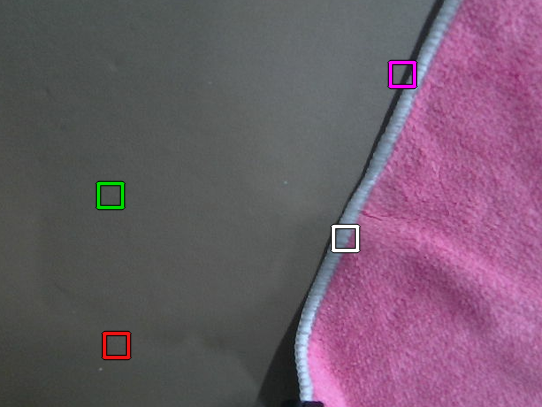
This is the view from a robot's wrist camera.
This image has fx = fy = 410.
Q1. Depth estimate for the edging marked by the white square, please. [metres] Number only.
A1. 0.179

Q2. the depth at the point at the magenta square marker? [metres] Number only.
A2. 0.179

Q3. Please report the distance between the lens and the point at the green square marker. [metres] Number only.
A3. 0.177

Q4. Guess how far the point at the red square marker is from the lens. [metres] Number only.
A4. 0.179

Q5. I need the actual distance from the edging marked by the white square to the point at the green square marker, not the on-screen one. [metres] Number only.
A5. 0.103

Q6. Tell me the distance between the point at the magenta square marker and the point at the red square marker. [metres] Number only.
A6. 0.172

